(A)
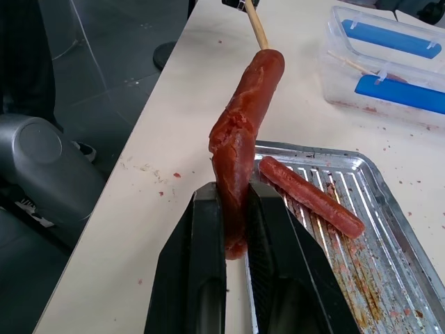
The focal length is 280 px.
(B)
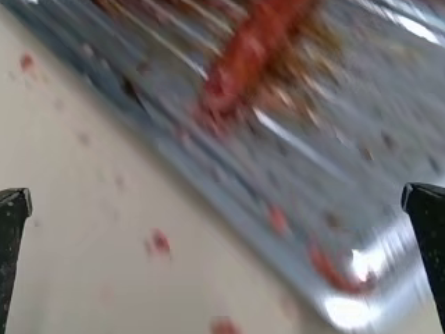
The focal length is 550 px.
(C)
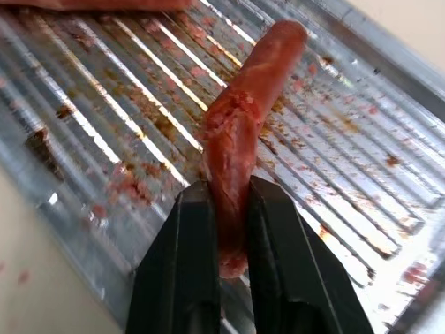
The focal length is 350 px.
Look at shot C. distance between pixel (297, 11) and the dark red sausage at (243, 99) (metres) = 0.09
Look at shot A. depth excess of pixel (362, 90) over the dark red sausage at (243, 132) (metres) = 0.21
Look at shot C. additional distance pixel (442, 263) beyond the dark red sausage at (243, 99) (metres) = 0.03
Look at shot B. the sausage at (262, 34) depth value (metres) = 0.21
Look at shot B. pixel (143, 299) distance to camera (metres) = 0.17
